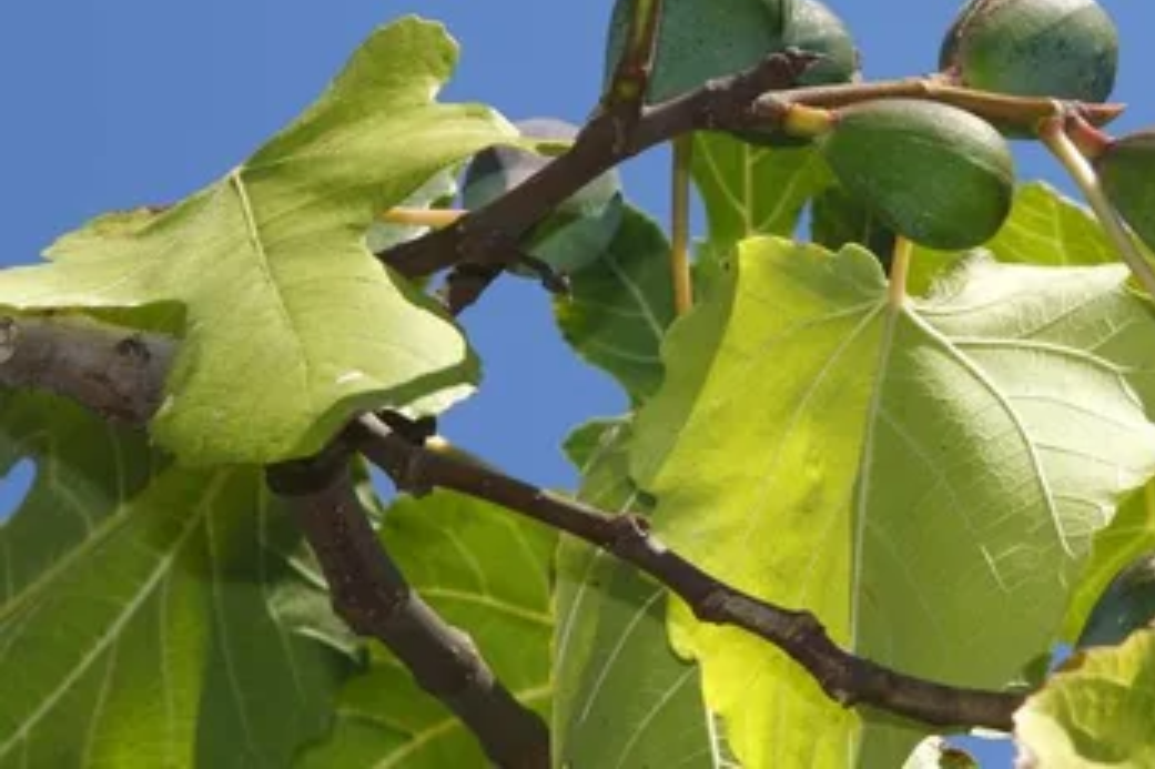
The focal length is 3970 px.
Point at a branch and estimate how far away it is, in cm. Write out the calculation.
Position in the image: (690, 584)
Endpoints: (357, 424), (1010, 724)
Apparent size = √((1010 − 357)² + (724 − 424)²) = 719 px
True size ≈ 13.8 cm
Distance from the camera = focal length × true size / apparent size = 3970 × 13.8 / 719 = 76.2 cm
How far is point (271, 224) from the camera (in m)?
0.76
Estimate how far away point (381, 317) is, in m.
0.72
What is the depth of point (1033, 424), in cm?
81.6
